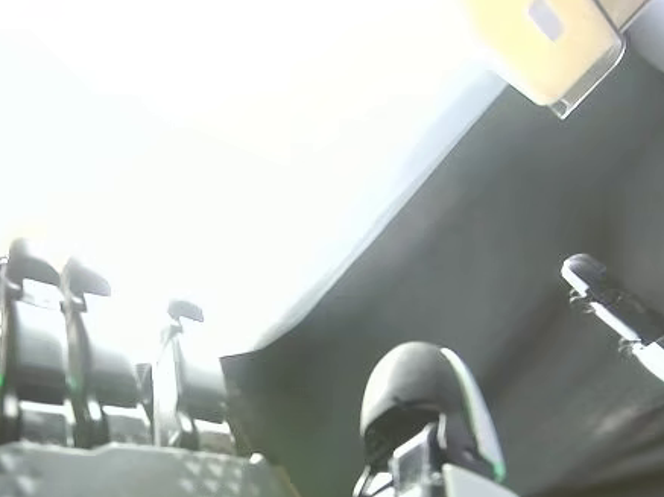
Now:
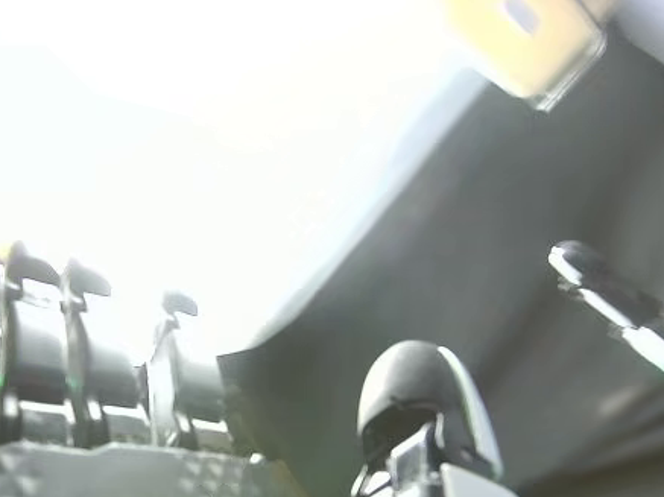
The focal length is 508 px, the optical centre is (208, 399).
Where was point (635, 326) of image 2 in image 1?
[645, 341]
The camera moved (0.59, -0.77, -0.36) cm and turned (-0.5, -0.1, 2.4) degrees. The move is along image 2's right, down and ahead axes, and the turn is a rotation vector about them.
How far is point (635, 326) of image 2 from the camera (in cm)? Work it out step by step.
In image 1: (645, 341)
Lens distortion: too large to triangulate
Depth ≈ 45.2 cm
